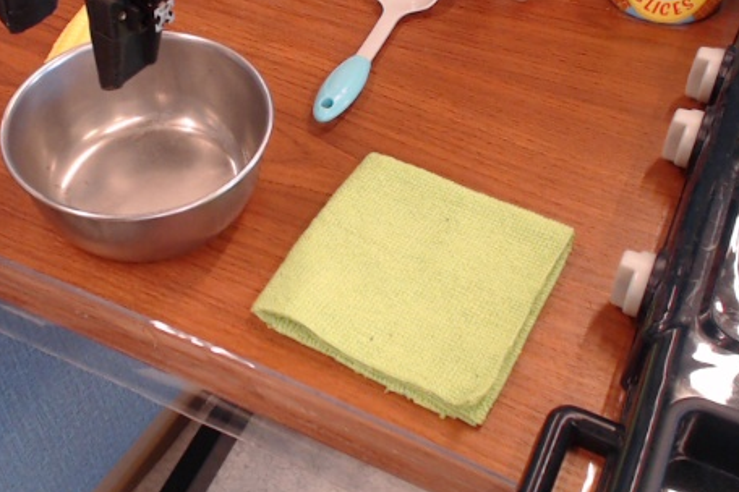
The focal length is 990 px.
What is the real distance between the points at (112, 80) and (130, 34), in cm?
2.4
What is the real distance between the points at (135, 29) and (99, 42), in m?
0.01
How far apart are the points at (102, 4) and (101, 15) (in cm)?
0.5
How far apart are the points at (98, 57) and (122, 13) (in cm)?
2.7
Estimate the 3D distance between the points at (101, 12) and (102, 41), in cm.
1.5
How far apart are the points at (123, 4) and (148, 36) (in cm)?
3.6
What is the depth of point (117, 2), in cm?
35.0
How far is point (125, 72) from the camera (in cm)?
39.0
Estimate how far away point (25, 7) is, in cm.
40.9
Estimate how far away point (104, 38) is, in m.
0.36
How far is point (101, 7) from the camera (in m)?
0.35
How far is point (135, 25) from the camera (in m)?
0.36
